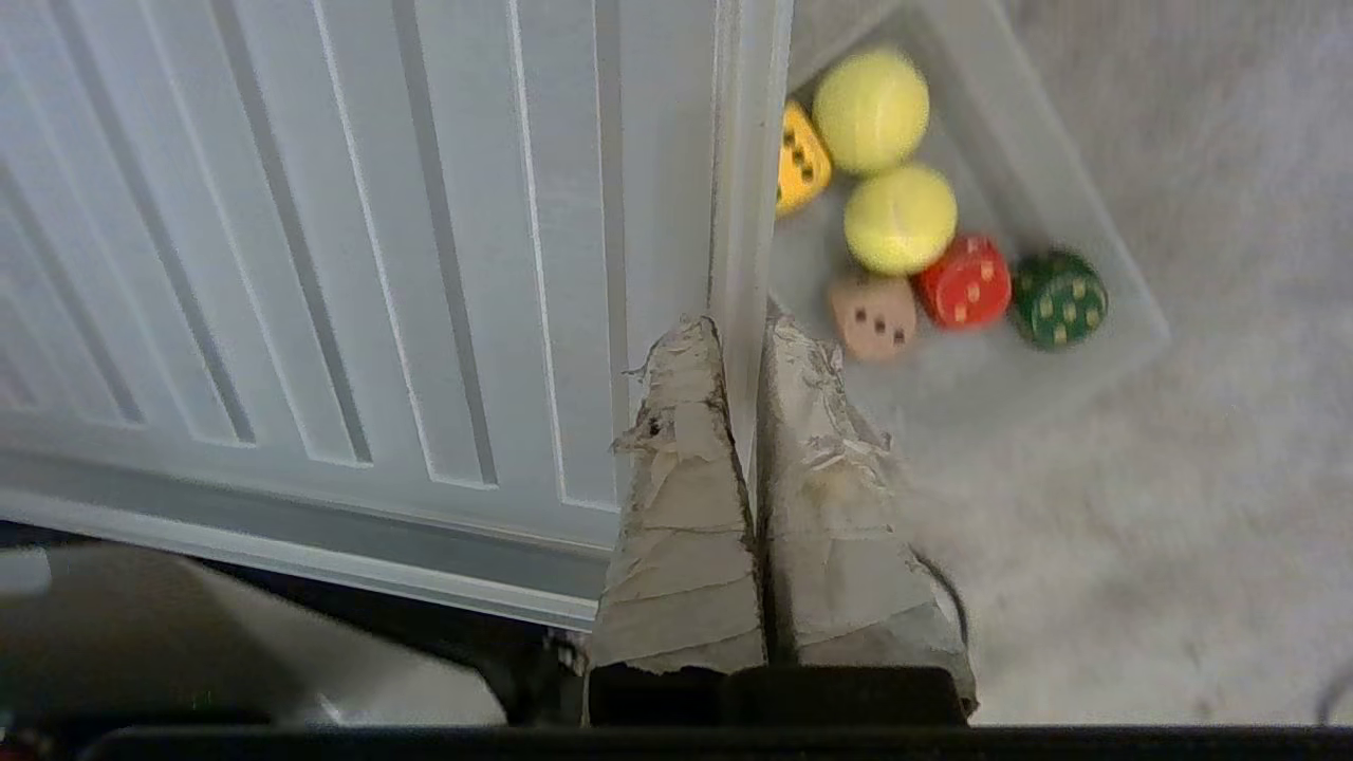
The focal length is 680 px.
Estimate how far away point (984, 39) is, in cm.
39.1
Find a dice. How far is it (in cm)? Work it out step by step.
Pixel: (965, 279)
Edges: (933, 320), (1001, 255)
Size in the image = √((1001 - 933)² + (320 - 255)²) = 94 px
Actual size ≈ 5.5 cm
Distance = focal length × actual size / size in the image = 680 × 5.5 / 94 = 39.8 cm
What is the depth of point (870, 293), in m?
0.42
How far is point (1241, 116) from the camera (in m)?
0.42
